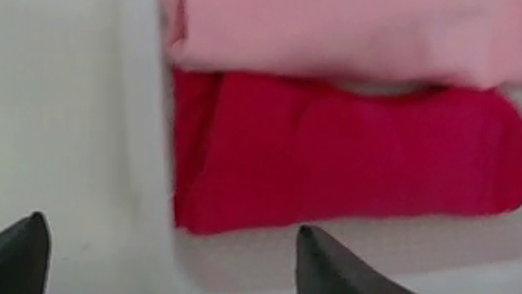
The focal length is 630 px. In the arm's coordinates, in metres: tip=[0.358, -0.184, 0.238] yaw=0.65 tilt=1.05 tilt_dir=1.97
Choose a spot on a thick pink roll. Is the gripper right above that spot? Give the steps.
Thick pink roll: pixel (272, 4)
Where the gripper would land: (26, 235)
Error right in the picture ≈ 0.126 m
Error up in the picture ≈ 0.136 m
Picture right, in the arm's axes = (cos(yaw), sin(yaw)) = (cos(0.65), sin(0.65)) = (0.796, 0.605)
Picture up, in the arm's axes = (-sin(yaw), cos(yaw)) = (-0.605, 0.796)
Move = error right · picture right + error up · picture up = 0.126 · (0.796, 0.605) + 0.136 · (-0.605, 0.796) = (0.018, 0.184) m
New position = tip + move = (0.358, -0.184) + (0.018, 0.184) = (0.376, 0.000) m
Length of the move = √(0.018² + 0.184²) = 0.185 m
Lined up (within 0.02 m)? 0.185 ≥ 0.02, so no
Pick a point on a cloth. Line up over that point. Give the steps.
Cloth: pixel (272, 149)
Where the gripper would land: (26, 235)
Error right in the picture ≈ 0.125 m
Error up in the picture ≈ 0.050 m
Picture right, in the arm's axes = (cos(yaw), sin(yaw)) = (cos(0.65), sin(0.65)) = (0.796, 0.605)
Picture up, in the arm's axes = (-sin(yaw), cos(yaw)) = (-0.605, 0.796)
Move = error right · picture right + error up · picture up = 0.125 · (0.796, 0.605) + 0.050 · (-0.605, 0.796) = (0.069, 0.115) m
New position = tip + move = (0.358, -0.184) + (0.069, 0.115) = (0.427, -0.069) m
Length of the move = √(0.069² + 0.115²) = 0.134 m
Lined up already (within 0.02 m)? 0.134 ≥ 0.02, so no
